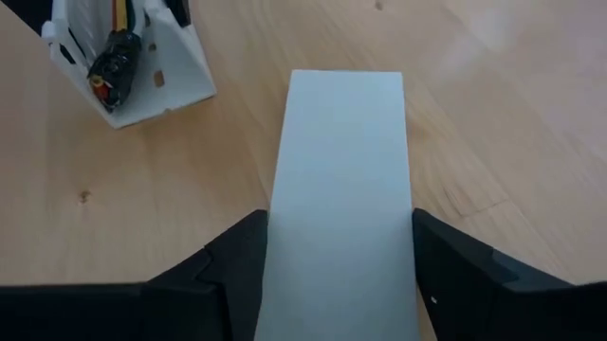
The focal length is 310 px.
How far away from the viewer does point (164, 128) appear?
14.0 centimetres

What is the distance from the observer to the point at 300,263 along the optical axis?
10.3 cm

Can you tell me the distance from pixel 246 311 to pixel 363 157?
6.9 centimetres

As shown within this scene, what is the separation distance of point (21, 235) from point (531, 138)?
0.207m

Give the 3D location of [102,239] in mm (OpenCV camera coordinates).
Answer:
(-76, 26, 116)

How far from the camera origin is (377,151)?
0.394 feet

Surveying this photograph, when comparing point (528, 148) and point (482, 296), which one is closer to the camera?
point (482, 296)

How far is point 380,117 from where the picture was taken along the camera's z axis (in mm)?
127

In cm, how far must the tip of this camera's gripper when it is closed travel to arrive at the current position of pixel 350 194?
1.2

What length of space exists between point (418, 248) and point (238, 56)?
12.8cm

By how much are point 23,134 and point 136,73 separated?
0.061 m

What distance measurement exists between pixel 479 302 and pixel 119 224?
0.399 ft

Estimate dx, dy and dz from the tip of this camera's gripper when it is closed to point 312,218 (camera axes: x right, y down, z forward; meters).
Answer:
(-0.008, -0.002, 0.001)

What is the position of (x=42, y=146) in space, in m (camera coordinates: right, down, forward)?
(-0.120, -0.012, 0.139)

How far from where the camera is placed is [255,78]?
5.99 inches

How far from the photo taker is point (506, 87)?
13.9cm

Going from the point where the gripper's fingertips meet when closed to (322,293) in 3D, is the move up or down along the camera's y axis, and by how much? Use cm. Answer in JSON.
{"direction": "down", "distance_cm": 2.1}

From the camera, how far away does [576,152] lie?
121mm

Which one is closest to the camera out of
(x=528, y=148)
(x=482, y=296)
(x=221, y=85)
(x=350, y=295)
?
(x=482, y=296)

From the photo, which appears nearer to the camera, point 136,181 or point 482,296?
point 482,296

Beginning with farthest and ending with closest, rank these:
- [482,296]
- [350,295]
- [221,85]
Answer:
[221,85] > [350,295] > [482,296]

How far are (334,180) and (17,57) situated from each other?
0.629ft

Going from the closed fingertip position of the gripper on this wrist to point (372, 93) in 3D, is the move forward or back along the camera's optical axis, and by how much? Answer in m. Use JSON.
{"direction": "forward", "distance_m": 0.024}

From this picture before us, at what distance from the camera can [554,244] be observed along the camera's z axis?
0.105 metres

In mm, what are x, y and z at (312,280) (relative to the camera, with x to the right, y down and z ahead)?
(3, 36, 101)

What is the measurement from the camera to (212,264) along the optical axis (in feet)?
0.219
